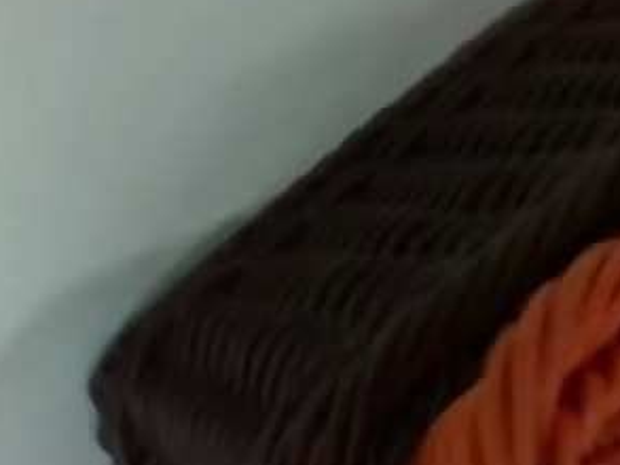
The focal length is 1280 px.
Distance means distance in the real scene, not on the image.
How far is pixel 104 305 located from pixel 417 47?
10.4cm

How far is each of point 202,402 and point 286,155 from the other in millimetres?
82

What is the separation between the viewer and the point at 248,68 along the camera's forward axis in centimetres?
29.7

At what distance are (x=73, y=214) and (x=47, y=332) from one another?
28 millimetres

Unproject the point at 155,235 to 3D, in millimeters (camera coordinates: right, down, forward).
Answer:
(-35, 1, 292)

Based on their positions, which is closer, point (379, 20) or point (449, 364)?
point (449, 364)

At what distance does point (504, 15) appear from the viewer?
1.083 ft

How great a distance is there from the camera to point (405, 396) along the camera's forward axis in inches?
8.43

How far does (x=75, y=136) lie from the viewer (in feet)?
0.893

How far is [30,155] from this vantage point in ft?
0.874

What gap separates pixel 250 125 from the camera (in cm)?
30.1

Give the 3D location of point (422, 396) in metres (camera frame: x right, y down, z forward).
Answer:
(0.019, 0.028, 0.215)

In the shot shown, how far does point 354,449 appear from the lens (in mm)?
209

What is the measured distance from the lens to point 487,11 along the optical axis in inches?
13.31

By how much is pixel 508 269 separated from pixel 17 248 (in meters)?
0.108

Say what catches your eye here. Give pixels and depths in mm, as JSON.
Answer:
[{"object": "brown basket", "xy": [396, 406], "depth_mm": 213}]
